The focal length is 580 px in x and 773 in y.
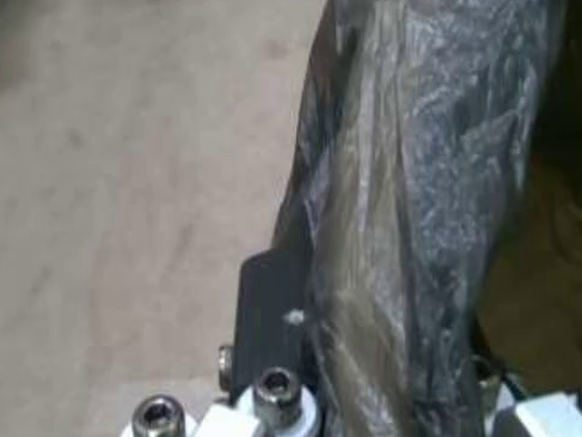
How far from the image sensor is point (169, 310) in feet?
2.05

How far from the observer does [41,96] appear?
0.86 m

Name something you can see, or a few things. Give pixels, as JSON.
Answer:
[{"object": "dark liner", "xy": [428, 109]}]

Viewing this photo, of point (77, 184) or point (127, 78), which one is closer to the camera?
point (77, 184)

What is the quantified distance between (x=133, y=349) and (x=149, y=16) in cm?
50.3

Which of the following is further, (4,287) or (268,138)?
(268,138)

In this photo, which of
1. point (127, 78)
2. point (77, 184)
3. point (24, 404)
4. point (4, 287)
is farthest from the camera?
point (127, 78)

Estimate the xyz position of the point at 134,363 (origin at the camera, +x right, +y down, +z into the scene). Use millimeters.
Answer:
(-158, 111, 592)

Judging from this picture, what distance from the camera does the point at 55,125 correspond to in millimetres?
822

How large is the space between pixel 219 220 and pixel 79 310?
0.17 m

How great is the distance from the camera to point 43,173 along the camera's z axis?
30.20 inches

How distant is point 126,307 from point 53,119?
1.006ft

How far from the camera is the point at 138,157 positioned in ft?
2.53

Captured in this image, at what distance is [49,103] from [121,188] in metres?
0.20

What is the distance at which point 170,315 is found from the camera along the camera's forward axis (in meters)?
0.62

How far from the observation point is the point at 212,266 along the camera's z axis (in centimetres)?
65.5

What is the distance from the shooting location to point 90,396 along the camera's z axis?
574mm

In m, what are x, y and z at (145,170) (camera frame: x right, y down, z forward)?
(-0.186, -0.044, 0.756)
